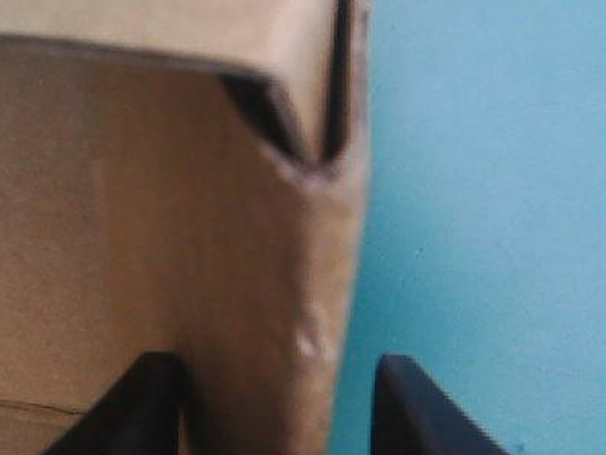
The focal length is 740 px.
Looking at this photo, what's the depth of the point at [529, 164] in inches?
9.1

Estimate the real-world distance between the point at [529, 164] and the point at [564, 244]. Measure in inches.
1.0

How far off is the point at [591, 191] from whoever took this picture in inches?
9.1

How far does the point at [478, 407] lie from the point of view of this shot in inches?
9.2

